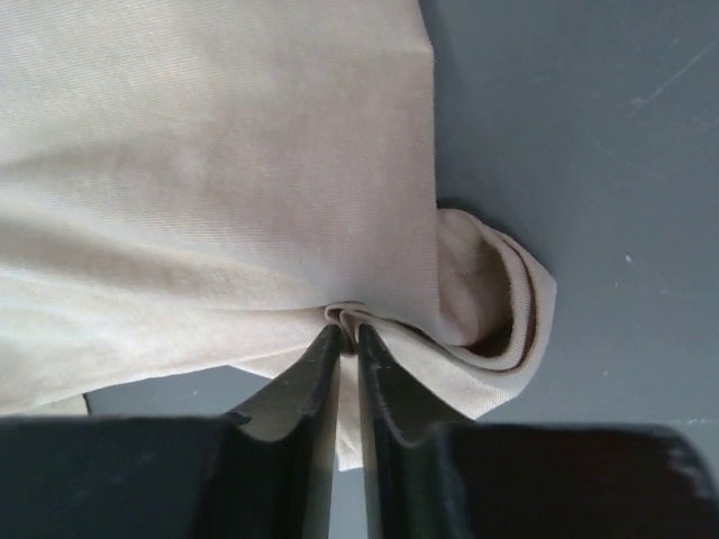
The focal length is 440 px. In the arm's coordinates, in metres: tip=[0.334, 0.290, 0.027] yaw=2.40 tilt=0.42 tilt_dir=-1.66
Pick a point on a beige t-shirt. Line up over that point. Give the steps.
Beige t-shirt: at (225, 168)
Spot straight below the gripper: (354, 318)
Offset right in the image ≈ -0.036 m
Offset up in the image ≈ 0.054 m
Image right, in the arm's axes = (cos(yaw), sin(yaw)) = (cos(2.40), sin(2.40)) = (-0.737, 0.675)
Image up, in the arm's axes = (-sin(yaw), cos(yaw)) = (-0.675, -0.737)
Move = offset right × image right + offset up × image up = -0.036 × (-0.737, 0.675) + 0.054 × (-0.675, -0.737) = (-0.010, -0.064) m
Target = tip + move = (0.334, 0.290) + (-0.010, -0.064) = (0.324, 0.226) m
Distance to move = √((-0.010)² + (-0.064)²) = 0.065 m
Lined up before the move (within 0.02 m)? 0.065 ≥ 0.02, so no
